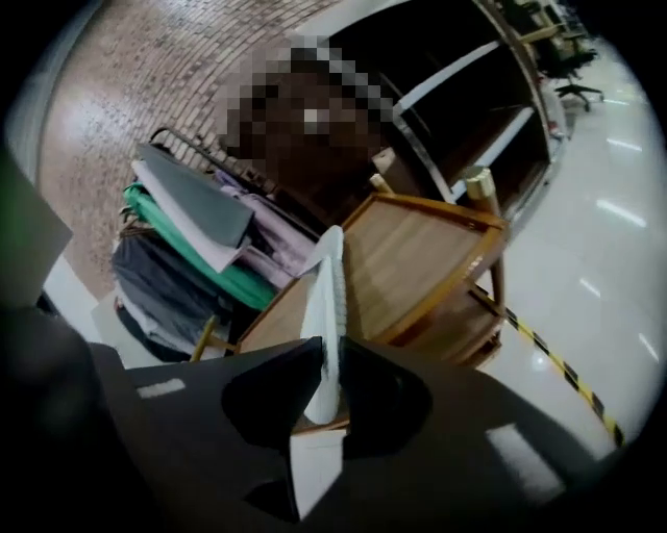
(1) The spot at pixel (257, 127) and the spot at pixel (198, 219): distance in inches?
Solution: 10.5 in
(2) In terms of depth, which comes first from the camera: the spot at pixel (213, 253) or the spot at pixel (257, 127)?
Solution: the spot at pixel (257, 127)
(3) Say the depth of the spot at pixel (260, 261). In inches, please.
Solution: 18.0 in
